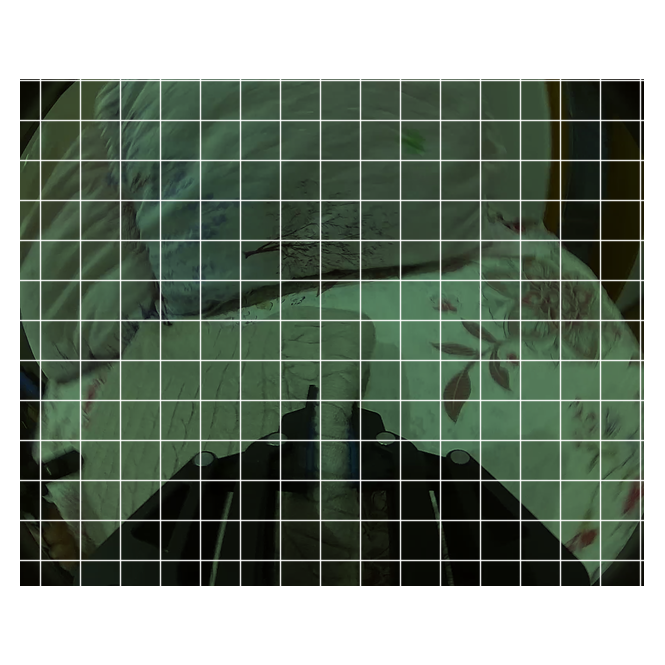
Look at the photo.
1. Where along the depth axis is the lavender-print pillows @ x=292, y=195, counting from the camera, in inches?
Roughly 6.6 inches from the viewpoint.
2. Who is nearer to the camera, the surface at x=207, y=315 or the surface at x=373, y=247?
Should be the surface at x=373, y=247.
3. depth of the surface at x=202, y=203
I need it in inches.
Close to 6.5 inches.
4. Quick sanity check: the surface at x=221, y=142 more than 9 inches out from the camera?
No
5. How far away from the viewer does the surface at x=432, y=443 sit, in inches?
Depth: 5.0 inches.
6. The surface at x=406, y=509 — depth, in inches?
Close to 1.8 inches.
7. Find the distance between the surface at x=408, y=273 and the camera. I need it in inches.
9.0 inches.
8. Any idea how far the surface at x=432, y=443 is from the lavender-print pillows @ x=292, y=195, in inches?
Around 8.0 inches.
